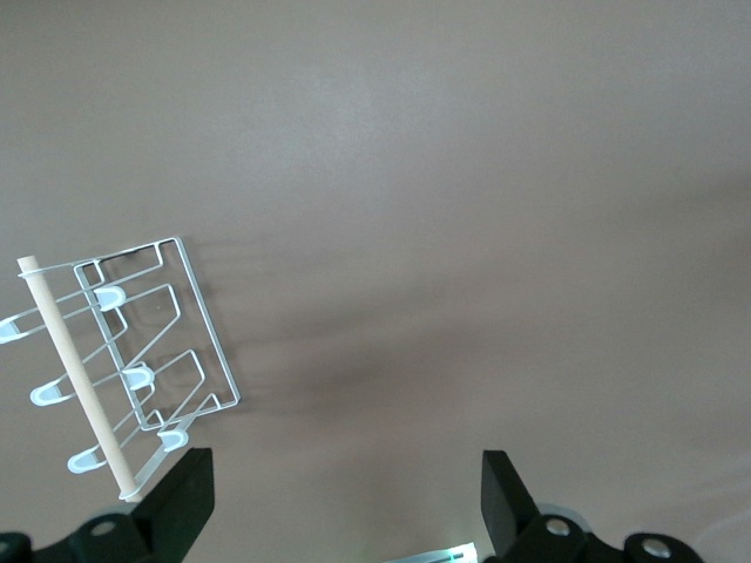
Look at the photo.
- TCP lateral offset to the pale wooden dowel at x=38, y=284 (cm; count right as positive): -28
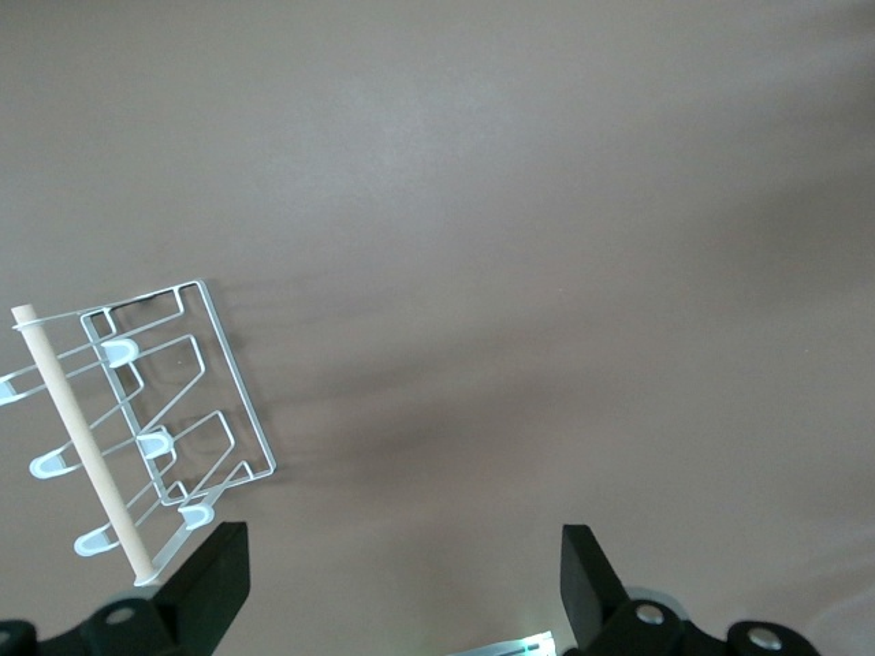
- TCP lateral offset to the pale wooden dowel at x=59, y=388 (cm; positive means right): -28
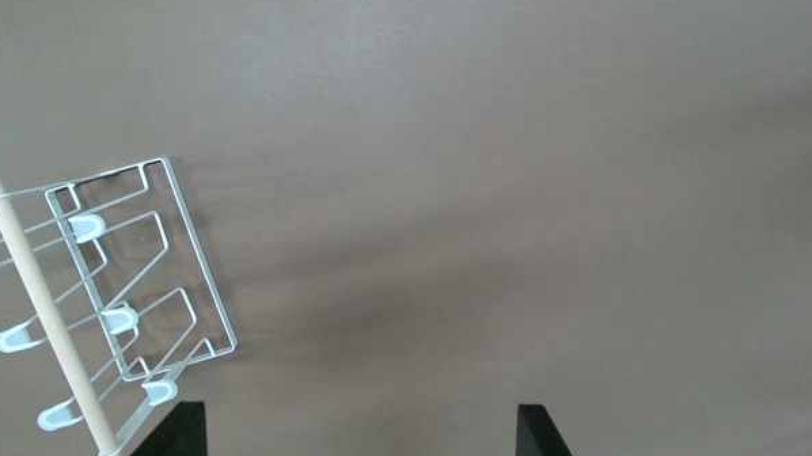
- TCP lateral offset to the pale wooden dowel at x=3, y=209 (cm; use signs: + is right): -28
